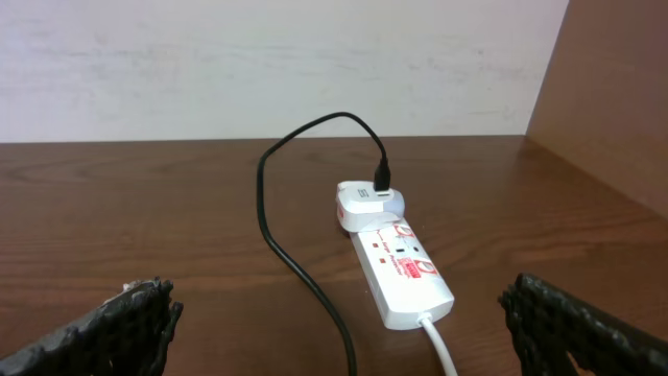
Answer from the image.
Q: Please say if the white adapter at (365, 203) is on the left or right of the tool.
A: right
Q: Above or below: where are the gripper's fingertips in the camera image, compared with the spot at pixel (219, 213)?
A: below
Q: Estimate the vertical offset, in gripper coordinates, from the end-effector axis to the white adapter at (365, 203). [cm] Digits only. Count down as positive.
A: 9
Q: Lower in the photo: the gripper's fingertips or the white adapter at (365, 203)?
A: the gripper's fingertips
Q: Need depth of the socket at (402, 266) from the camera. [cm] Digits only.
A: 31
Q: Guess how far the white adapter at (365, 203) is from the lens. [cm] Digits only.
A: 35
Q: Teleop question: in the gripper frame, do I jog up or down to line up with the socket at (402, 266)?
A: down
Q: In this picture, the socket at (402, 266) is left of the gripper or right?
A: right
